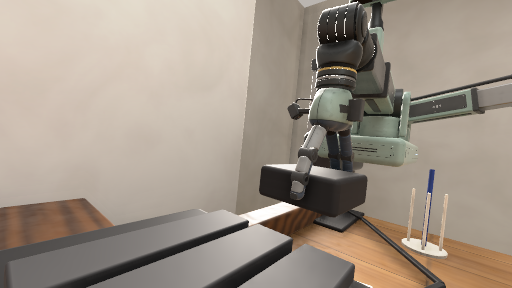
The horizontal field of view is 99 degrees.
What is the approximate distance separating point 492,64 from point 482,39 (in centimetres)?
20.1

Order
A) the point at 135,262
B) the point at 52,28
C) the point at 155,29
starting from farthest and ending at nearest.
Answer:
the point at 155,29 → the point at 52,28 → the point at 135,262

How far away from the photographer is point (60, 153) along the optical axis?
26.29 inches

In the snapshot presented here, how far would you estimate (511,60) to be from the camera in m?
1.500

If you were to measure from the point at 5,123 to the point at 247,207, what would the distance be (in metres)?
1.725

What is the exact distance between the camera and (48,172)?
65.1 cm

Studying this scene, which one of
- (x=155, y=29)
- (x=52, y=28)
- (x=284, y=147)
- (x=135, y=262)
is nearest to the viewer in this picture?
(x=135, y=262)

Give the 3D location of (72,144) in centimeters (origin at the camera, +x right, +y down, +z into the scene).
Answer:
(-57.4, 0.2, 68.8)

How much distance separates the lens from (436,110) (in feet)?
2.967

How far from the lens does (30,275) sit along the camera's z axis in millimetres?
112

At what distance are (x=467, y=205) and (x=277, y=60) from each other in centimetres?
195.3

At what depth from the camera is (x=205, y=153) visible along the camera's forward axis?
1.084 m

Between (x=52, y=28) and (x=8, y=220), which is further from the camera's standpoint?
(x=52, y=28)

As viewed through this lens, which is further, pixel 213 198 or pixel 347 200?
pixel 213 198

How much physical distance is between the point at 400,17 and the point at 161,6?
2033 millimetres

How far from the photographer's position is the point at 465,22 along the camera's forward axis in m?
1.656

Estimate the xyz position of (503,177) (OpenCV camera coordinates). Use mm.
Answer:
(1687, 228, 1499)

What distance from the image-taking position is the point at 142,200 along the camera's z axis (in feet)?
2.850

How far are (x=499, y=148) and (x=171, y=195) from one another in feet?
6.992

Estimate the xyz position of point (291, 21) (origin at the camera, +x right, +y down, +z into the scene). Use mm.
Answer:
(380, -1311, 2355)

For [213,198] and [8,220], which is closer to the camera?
[8,220]

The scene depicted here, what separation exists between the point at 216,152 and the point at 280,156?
137.4 cm

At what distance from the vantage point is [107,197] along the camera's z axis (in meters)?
0.775
